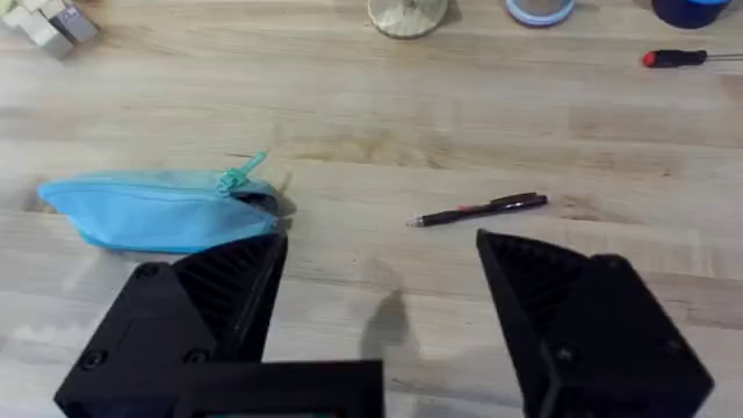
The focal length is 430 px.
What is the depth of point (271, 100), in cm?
51.7
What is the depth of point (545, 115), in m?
0.470
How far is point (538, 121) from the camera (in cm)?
46.8
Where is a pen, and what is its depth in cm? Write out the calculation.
Pixel: (478, 209)
Opposite edges: (408, 222), (547, 197)
Size in pixels = sqrt((547 - 408)^2 + (222 - 197)^2) = 141 px
True size: about 14.2 cm
Depth = focal length * true size / size in pixels = 430 * 14.2 / 141 = 43.3 cm
